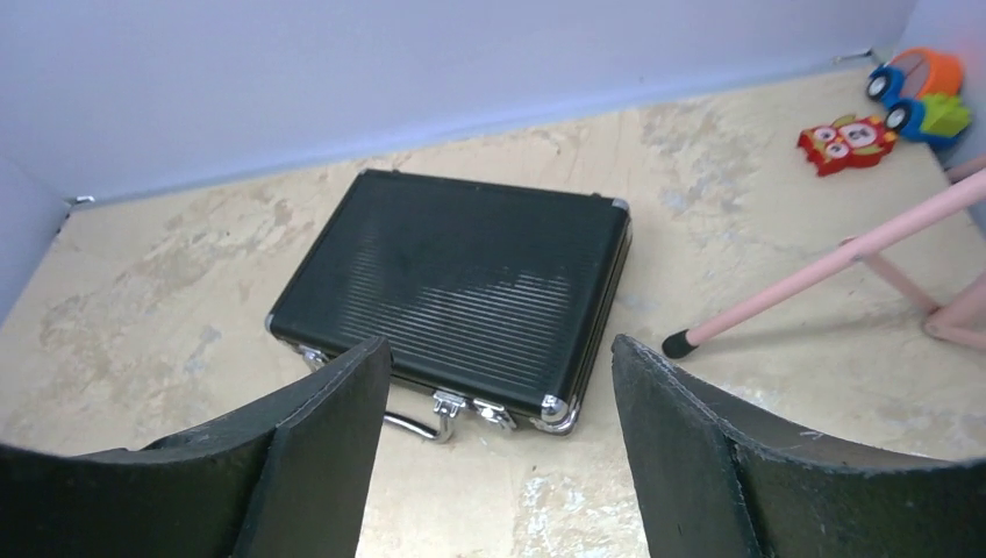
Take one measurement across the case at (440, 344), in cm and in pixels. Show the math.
Physical span ≈ 24.5 cm
Endpoints: (430, 439), (459, 180)
Span in pixels = sqrt((459 - 430)^2 + (439 - 180)^2) = 261 px
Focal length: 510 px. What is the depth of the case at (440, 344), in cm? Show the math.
Depth = focal length * physical span / span in pixels = 510 * 24.5 / 261 = 47.9 cm
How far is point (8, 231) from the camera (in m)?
0.74
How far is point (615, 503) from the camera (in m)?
0.38
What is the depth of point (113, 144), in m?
0.71
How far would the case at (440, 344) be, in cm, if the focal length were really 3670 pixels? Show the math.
Depth = focal length * physical span / span in pixels = 3670 * 24.5 / 261 = 344.5 cm
